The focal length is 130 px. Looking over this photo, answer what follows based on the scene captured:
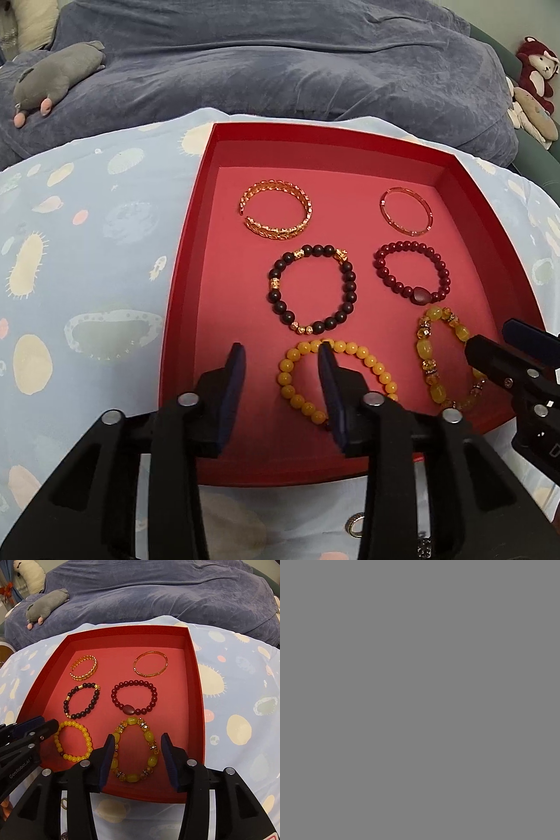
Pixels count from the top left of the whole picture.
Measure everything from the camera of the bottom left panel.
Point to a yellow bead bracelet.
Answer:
(73,742)

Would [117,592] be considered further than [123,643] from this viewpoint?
Yes

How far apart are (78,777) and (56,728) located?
11.6 cm

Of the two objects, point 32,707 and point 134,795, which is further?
point 32,707

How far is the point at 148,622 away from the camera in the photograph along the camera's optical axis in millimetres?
304

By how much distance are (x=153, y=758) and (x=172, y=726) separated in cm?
4.7

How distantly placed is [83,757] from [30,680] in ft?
0.84

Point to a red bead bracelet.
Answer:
(134, 698)

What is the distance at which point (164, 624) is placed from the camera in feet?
0.94

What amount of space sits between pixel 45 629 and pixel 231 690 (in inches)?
42.18

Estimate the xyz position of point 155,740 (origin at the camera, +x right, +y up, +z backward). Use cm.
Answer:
(1.9, -4.9, -15.3)

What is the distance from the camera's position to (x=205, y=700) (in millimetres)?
175

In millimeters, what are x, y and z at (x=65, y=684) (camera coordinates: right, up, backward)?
(-136, 29, -218)

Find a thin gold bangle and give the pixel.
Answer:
[150, 664]

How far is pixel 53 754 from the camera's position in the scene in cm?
15.1

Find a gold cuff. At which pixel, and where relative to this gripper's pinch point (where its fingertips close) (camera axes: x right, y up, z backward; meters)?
(83,667), offset (-0.106, 0.105, -0.108)

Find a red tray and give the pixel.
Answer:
(198,680)

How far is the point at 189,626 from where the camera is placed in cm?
27.1

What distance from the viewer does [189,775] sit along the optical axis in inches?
2.59

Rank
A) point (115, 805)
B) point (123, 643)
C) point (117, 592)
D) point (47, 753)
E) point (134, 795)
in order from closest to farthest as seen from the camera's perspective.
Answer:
point (134, 795) < point (115, 805) < point (47, 753) < point (123, 643) < point (117, 592)

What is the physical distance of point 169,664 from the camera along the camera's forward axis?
0.704 ft

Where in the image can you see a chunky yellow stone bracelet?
(135, 749)

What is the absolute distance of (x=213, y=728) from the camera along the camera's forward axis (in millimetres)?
153
